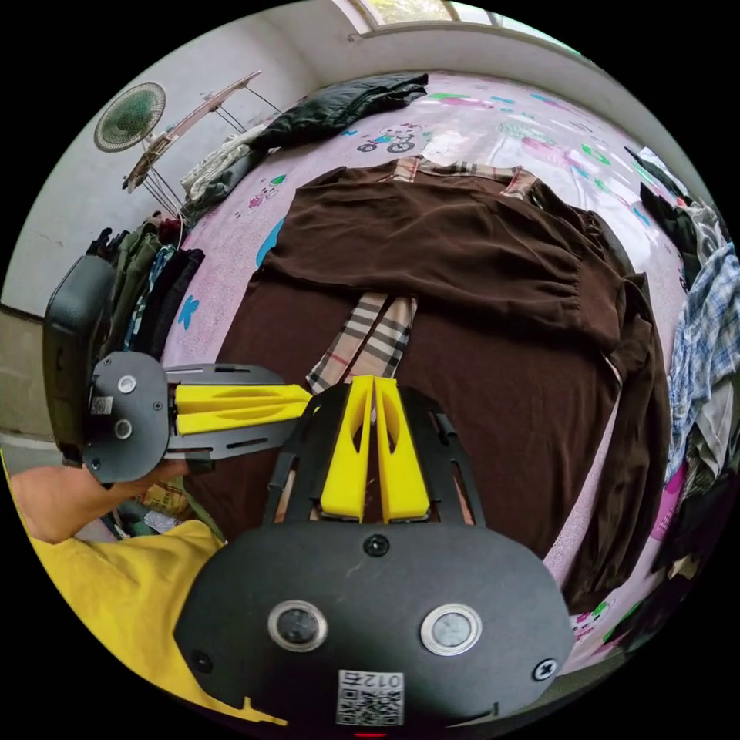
**I need the actual distance from the spot at pixel <433, 287> to the spot at pixel <268, 459>, not the on-screen one.**
Straight line: 0.292 metres.

**Let me know the depth of the spot at pixel <502, 237>.**
Looks like 0.202 metres.

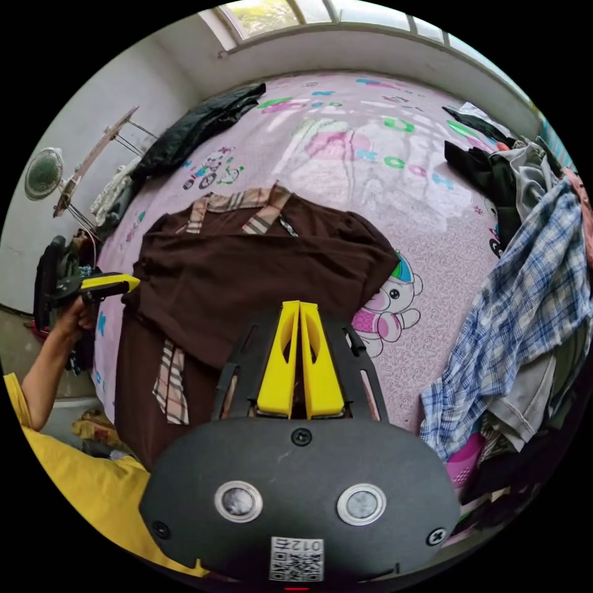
**I need the actual distance from the spot at pixel <441, 260> to the spot at pixel <193, 407>, not the on-screen one.**
Straight line: 0.467 metres.

**Let me know the depth of the spot at pixel <320, 210>.**
Looks like 0.251 metres.

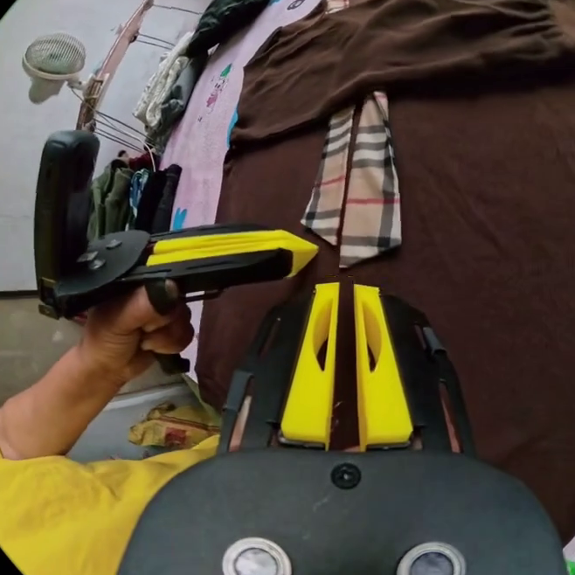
**I need the actual distance from the spot at pixel <434, 201> to the spot at pixel <205, 386>, not the on-screen one.**
Straight line: 0.450 metres.

**Let me know the depth of the spot at pixel <205, 386>.**
Looks like 0.425 metres.

